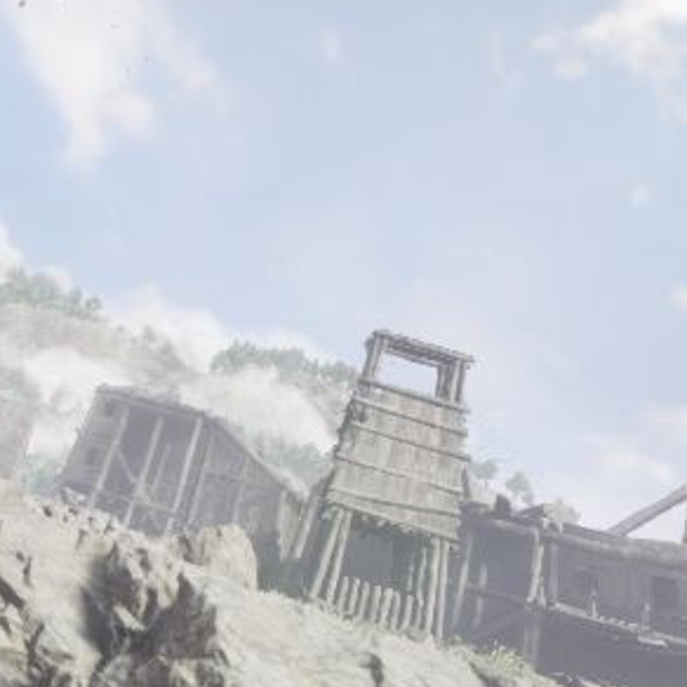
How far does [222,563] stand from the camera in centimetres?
2007

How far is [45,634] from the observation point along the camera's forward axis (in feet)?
44.3

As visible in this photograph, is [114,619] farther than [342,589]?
No

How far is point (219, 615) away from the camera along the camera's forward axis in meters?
13.1

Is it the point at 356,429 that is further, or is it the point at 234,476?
the point at 234,476

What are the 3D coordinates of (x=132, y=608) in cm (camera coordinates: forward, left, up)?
(1397, 392, -475)

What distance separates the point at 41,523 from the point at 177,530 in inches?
1051

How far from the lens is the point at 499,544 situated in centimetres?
3031

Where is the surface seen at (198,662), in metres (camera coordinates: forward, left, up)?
(12.40, 2.39, -4.95)

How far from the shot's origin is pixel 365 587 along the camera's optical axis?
21.7 metres

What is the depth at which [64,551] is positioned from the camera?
1537 cm

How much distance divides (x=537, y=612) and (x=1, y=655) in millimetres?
18221

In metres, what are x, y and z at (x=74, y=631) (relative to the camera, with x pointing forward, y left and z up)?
(13.80, 4.94, -5.15)

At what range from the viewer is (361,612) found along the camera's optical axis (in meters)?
21.5

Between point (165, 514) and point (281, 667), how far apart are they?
2837 centimetres

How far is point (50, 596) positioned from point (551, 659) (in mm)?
19374

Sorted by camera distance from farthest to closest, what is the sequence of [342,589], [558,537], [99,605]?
[558,537] > [342,589] > [99,605]

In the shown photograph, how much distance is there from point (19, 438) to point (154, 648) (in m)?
42.8

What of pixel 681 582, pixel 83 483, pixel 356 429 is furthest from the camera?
pixel 83 483

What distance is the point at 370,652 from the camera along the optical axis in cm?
1447

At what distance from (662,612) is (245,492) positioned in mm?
21356

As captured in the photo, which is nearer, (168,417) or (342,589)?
(342,589)

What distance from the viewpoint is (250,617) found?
44.2 feet
